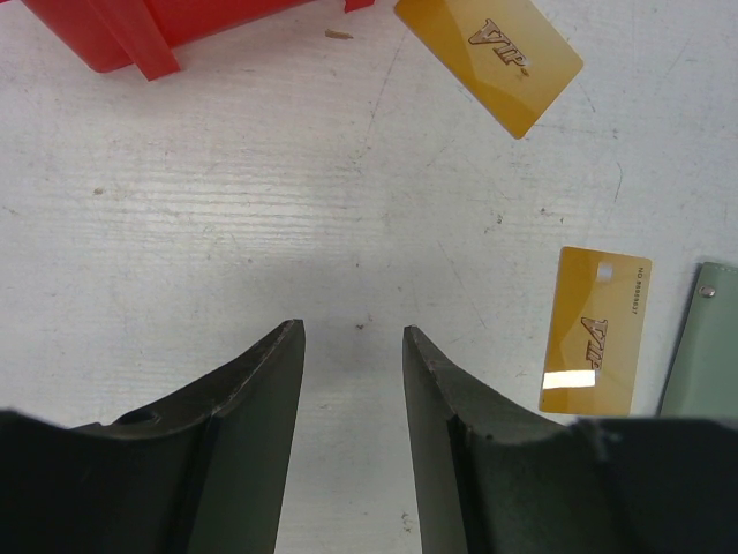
Input: Is pixel (502, 103) at less than 51 cm from the camera? Reply YES or NO.
Output: YES
Input: Find the distance between pixel (287, 146) and the camera. No need to be exact.
Output: 20 cm, roughly.
Input: Is the gap between the camera and pixel (29, 272) smaller than 10 cm? Reply YES or NO.
Output: NO
Input: Check whether the distance from the camera to pixel (215, 410) is below 19 cm. Reply YES or NO.
Output: YES
Input: Give me the range from the camera to pixel (120, 252). No need to be exact.
Output: Close to 19 cm.
Input: Where along the depth axis is pixel (314, 364), counting from the camera? No need to be exact.
Output: That's 21 cm.
